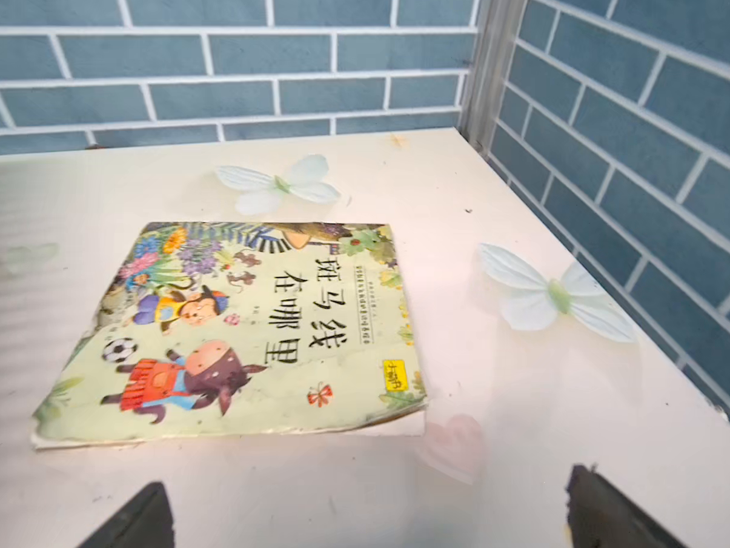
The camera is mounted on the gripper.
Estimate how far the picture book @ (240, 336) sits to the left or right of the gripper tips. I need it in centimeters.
7.2 cm to the left
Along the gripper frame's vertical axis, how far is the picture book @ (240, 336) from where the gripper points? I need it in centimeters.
5.5 cm down
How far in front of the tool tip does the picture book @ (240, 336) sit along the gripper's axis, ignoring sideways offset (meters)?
Around 0.131 m
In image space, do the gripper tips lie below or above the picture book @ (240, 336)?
Below
